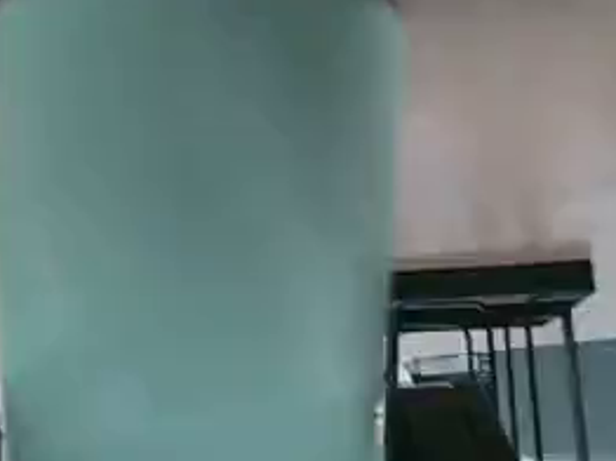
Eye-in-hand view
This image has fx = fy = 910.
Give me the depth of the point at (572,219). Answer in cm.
Maybe 32.9 cm.
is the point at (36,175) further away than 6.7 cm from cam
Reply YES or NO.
YES
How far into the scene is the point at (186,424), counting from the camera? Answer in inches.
It's 4.7 in away.
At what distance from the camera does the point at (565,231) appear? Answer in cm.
I'd estimate 34.6 cm.
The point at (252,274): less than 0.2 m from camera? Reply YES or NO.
YES
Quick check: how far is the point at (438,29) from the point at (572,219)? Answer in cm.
Around 18.0 cm.
